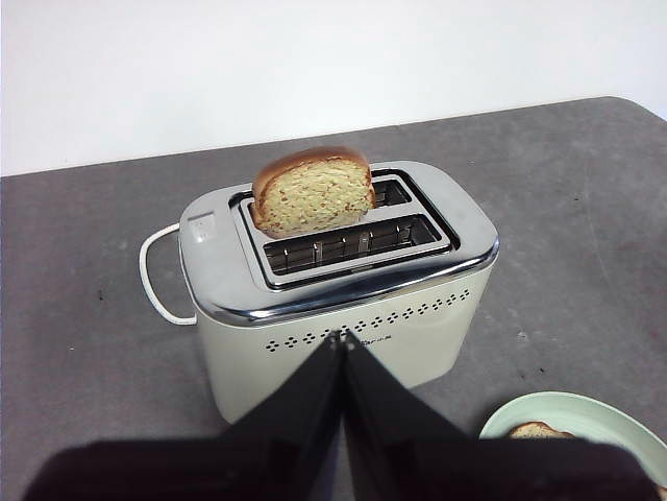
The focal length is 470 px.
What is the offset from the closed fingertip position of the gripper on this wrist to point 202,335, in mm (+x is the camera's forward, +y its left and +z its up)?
(228, 105, -37)

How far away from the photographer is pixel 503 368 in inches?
19.99

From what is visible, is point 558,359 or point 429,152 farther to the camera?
point 429,152

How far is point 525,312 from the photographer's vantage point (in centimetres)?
56.6

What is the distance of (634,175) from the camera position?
0.789m

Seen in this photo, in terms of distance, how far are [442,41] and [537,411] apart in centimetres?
61.6

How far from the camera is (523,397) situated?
1.480 feet

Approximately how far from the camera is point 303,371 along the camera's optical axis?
0.104m

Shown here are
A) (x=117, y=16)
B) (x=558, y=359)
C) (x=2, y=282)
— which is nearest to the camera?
(x=558, y=359)

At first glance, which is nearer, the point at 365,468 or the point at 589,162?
the point at 365,468

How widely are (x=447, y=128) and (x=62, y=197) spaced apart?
2.124ft

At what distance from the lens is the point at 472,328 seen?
545 mm

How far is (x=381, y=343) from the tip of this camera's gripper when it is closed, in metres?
0.255

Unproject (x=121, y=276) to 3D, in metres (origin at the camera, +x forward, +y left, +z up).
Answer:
(0.581, 0.268, -0.030)

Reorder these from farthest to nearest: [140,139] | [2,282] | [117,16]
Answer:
1. [140,139]
2. [117,16]
3. [2,282]

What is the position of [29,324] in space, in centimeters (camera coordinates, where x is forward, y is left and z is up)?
(52.2, 34.2, -8.0)

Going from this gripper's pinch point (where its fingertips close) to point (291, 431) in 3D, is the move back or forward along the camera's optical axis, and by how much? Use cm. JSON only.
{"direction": "back", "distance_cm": 5.3}

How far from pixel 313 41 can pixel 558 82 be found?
0.522m

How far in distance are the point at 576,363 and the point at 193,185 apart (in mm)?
568

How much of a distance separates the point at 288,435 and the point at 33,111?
75.6cm

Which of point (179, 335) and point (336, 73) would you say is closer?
point (179, 335)

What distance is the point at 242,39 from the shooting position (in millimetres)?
694

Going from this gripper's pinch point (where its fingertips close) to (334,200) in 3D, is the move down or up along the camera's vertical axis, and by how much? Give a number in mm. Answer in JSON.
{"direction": "up", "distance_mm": 70}

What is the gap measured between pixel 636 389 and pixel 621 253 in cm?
22.2

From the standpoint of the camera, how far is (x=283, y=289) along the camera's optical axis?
0.336m

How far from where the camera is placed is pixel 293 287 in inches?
13.20

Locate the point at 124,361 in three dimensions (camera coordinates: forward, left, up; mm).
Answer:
(494, 225, -115)
